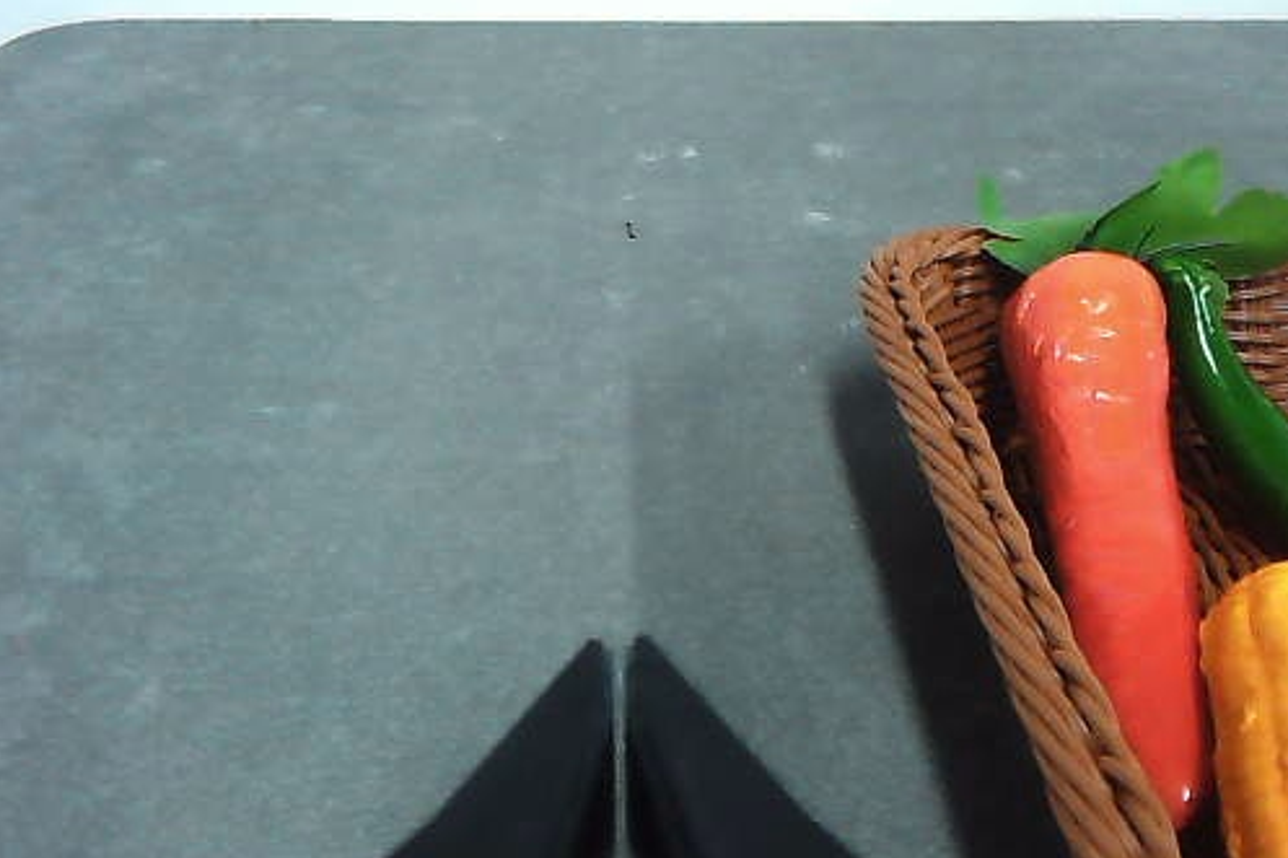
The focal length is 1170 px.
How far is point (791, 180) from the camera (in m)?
0.527
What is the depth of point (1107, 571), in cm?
25.3
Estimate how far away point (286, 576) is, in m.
0.309
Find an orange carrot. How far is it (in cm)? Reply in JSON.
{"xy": [1087, 361], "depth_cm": 28.3}
